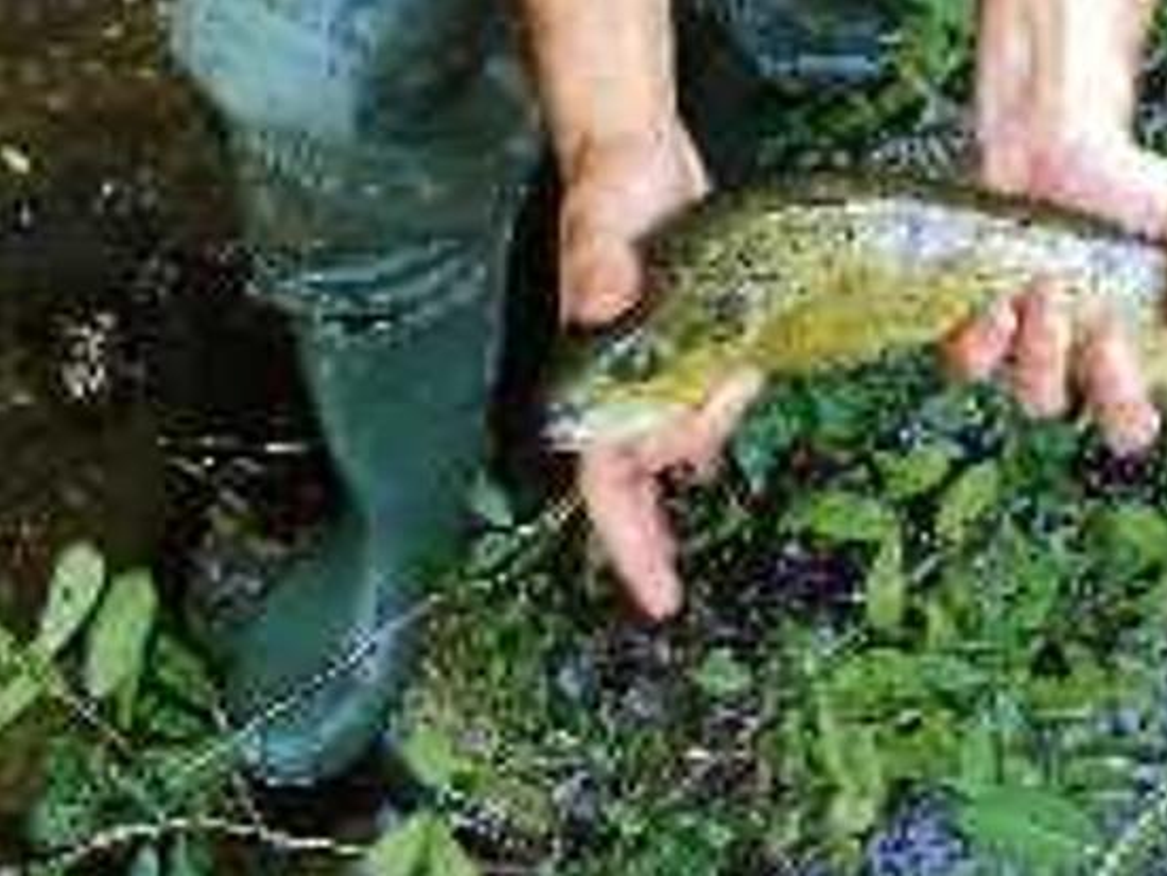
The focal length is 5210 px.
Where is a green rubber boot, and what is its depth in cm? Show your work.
Location: (372, 544)
Edge pixels: (283, 781), (486, 276)
Size in pixels = sqrt((486 - 283)**2 + (781 - 276)**2) = 544 px
Physical size ~ 25.0 cm
Depth = focal length * physical size / size in pixels = 5210 * 25.0 / 544 = 239.4 cm
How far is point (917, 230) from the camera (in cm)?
189.7
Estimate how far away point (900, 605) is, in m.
2.15
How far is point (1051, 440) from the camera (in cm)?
223.2
